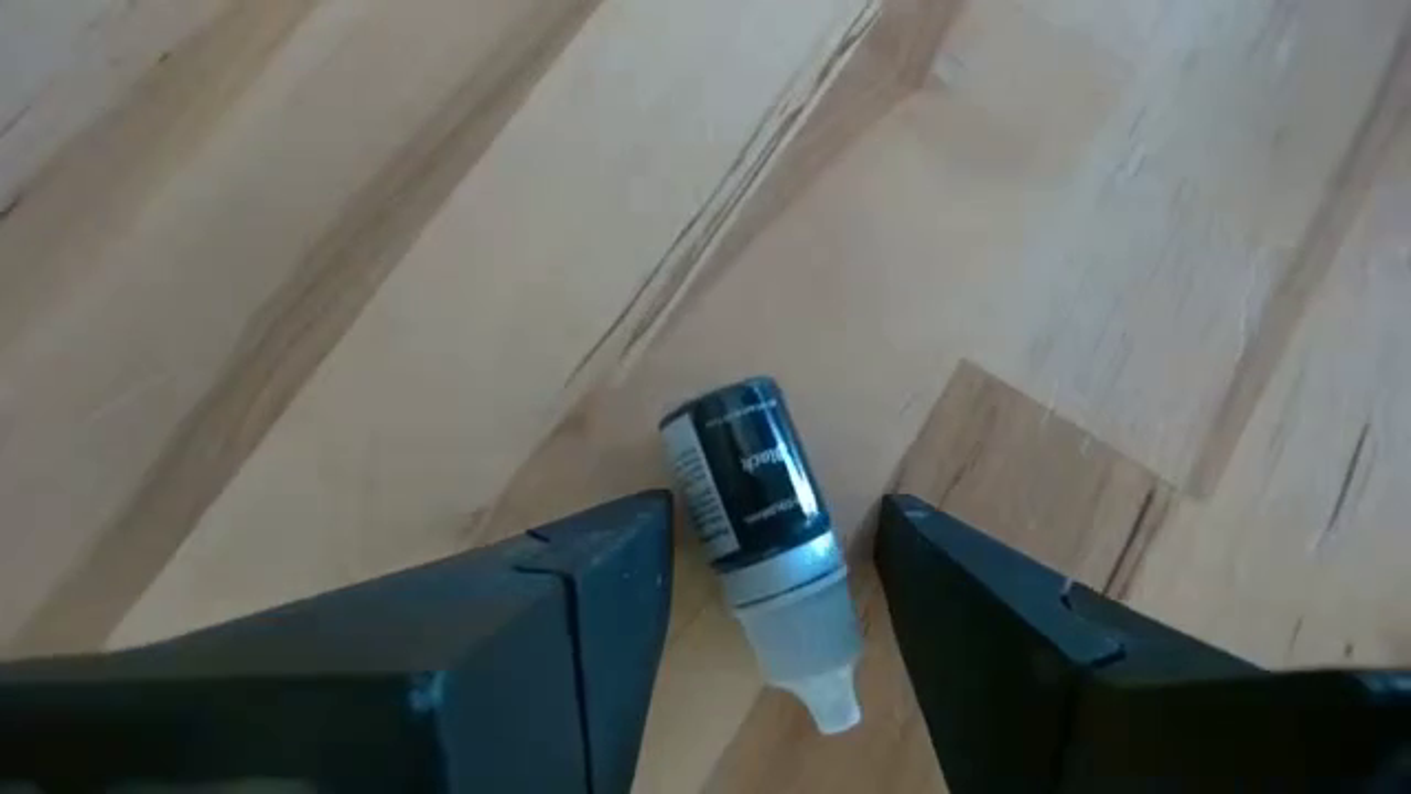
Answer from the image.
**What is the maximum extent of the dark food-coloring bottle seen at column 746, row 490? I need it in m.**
~0.046 metres

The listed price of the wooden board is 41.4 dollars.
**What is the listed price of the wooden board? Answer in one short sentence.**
The listed price of the wooden board is 41.4 dollars.

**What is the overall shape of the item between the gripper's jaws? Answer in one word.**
Cylindrical

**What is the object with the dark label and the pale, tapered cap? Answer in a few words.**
A small dropper-style bottle

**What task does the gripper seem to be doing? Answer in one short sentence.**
The gripper seems to be picking up or setting down a small bottle on a wooden surface.

